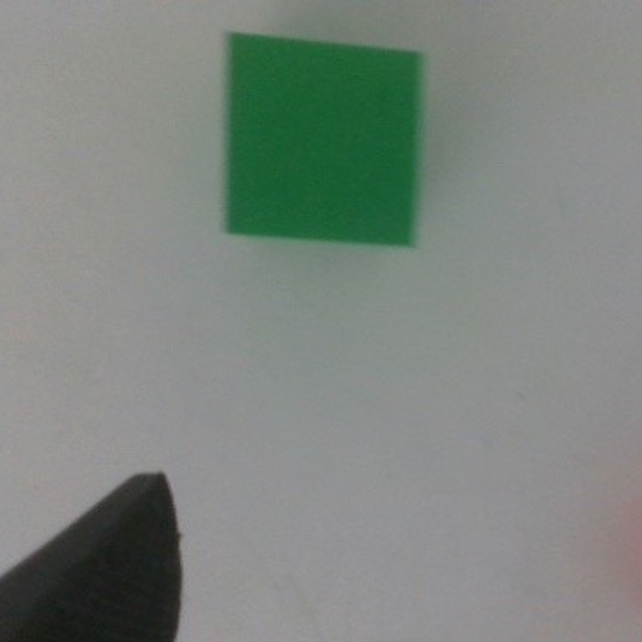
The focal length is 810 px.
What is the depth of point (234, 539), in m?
0.266
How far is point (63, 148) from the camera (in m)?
0.247
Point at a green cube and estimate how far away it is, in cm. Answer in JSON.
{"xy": [323, 100], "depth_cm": 20.7}
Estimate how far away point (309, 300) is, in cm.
26.0
